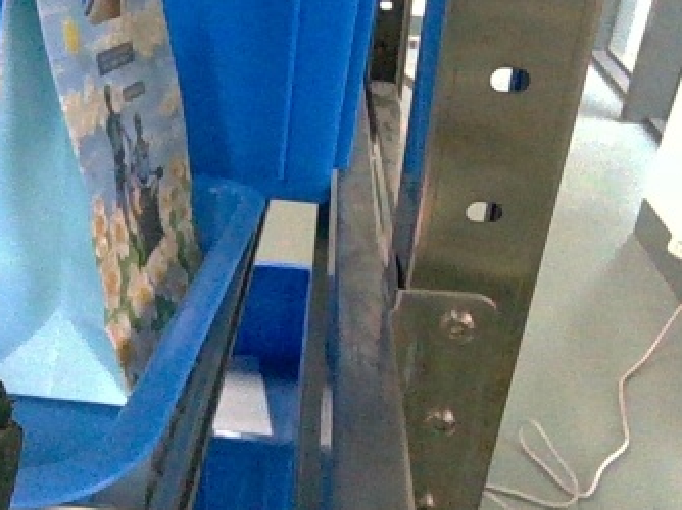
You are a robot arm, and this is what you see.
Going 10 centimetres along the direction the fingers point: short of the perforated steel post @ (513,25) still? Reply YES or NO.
YES
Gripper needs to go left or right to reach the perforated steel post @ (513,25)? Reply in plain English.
Measured against the claw, the perforated steel post @ (513,25) lies right.
